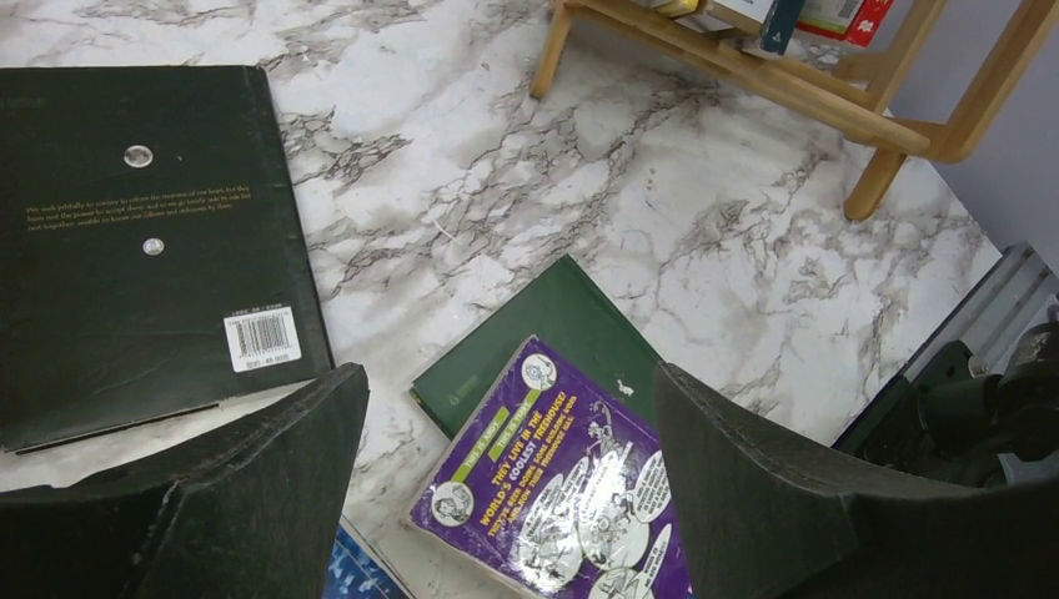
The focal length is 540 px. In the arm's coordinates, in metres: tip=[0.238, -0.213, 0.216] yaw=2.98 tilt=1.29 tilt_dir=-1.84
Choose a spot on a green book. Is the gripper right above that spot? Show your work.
Green book: pixel (561, 311)
Spot straight below the gripper: (407, 460)
Error right in the picture ≈ 0.095 m
Error up in the picture ≈ 0.103 m
Picture right, in the arm's axes = (cos(yaw), sin(yaw)) = (cos(2.98), sin(2.98)) = (-0.987, 0.161)
Picture up, in the arm's axes = (-sin(yaw), cos(yaw)) = (-0.161, -0.987)
Move = error right · picture right + error up · picture up = 0.095 · (-0.987, 0.161) + 0.103 · (-0.161, -0.987) = (-0.110, -0.086) m
New position = tip + move = (0.238, -0.213) + (-0.110, -0.086) = (0.128, -0.299) m
Length of the move = √((-0.110)² + (-0.086)²) = 0.140 m
Lined up (within 0.02 m)? 0.140 ≥ 0.02, so no
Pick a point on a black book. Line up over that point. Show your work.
Black book: pixel (164, 321)
Spot straight below the gripper: (407, 460)
Error right in the picture ≈ -0.138 m
Error up in the picture ≈ 0.065 m
Picture right, in the arm's axes = (cos(yaw), sin(yaw)) = (cos(2.98), sin(2.98)) = (-0.987, 0.161)
Picture up, in the arm's axes = (-sin(yaw), cos(yaw)) = (-0.161, -0.987)
Move = error right · picture right + error up · picture up = -0.138 · (-0.987, 0.161) + 0.065 · (-0.161, -0.987) = (0.126, -0.086) m
New position = tip + move = (0.238, -0.213) + (0.126, -0.086) = (0.364, -0.299) m
Length of the move = √(0.126² + (-0.086)²) = 0.153 m
Lined up to begin with (within 0.02 m)? 0.153 ≥ 0.02, so no
